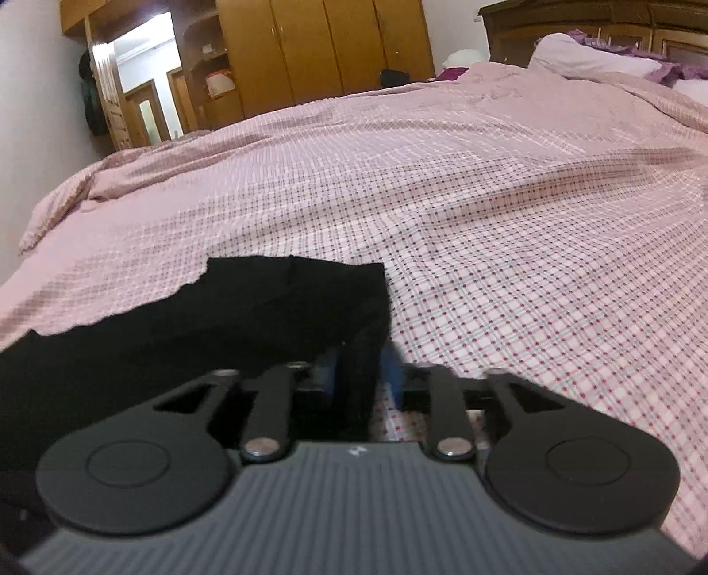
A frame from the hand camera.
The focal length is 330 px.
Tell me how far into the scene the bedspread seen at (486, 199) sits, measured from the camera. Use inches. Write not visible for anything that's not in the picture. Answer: Around 9.5 inches.
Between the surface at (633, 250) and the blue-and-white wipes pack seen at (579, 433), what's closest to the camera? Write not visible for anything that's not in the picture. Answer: not visible
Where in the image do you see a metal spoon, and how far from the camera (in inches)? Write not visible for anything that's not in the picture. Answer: not visible
